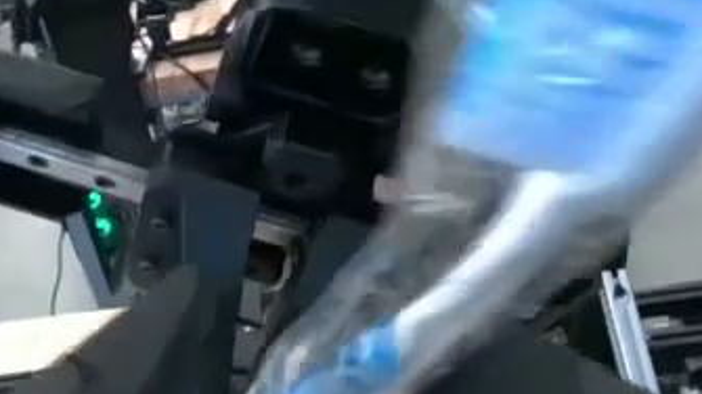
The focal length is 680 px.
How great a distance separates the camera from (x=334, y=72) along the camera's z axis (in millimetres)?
189

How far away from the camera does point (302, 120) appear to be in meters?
0.194

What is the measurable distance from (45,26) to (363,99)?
348 mm

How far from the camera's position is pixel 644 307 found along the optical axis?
69.1cm

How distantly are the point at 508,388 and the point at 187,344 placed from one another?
0.131 feet

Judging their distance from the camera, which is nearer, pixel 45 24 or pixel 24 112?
pixel 24 112

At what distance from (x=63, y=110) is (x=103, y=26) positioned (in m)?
0.349

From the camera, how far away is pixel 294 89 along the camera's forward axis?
0.627ft

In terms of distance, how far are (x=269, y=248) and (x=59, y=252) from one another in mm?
2610

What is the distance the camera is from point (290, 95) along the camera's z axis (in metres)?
0.190

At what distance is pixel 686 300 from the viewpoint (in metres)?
0.694

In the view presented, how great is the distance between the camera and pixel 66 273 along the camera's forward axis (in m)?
2.401

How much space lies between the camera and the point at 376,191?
0.653 feet

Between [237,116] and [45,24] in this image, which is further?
[45,24]

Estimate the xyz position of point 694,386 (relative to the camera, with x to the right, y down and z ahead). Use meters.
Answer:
(0.309, 0.173, 0.678)

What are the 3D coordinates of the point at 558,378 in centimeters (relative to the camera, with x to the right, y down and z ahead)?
(2.1, 1.9, 7.4)

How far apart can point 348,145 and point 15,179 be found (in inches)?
3.95

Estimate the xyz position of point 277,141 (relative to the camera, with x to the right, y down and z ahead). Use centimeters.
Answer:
(-2.1, -1.6, 19.0)

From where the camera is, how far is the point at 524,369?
0.247 feet

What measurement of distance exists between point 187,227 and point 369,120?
0.198ft
